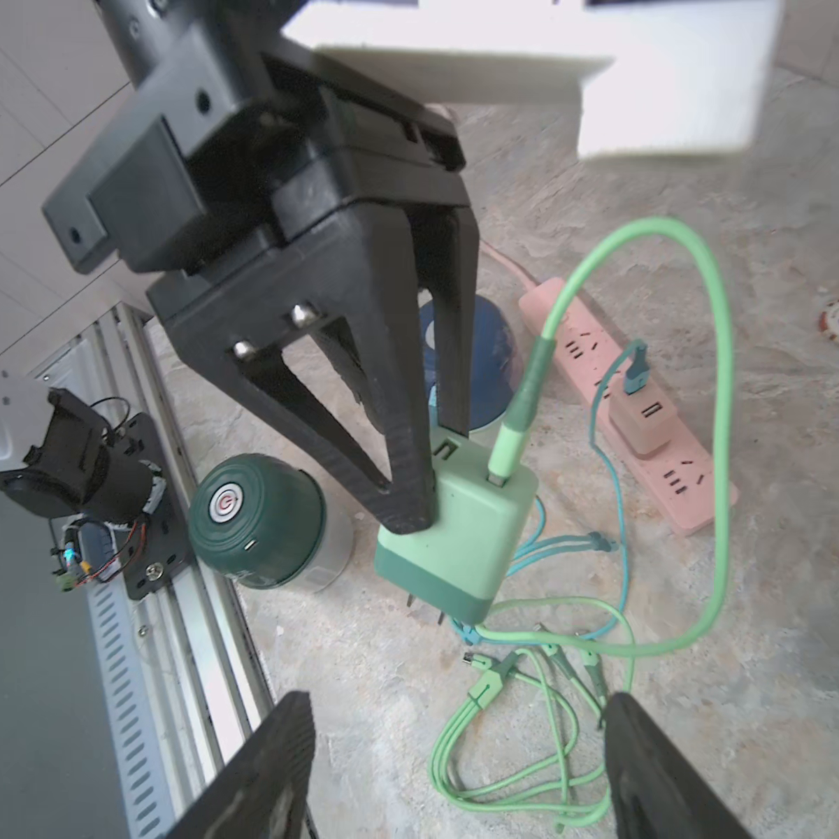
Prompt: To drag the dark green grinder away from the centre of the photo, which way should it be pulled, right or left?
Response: Left.

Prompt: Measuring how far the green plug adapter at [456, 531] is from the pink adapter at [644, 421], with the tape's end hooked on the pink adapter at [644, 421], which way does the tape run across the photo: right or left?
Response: Left.

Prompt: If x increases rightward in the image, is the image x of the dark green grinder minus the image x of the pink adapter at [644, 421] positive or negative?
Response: Negative.

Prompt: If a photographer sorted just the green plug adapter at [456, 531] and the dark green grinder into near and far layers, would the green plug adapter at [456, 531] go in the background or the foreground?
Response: The foreground.

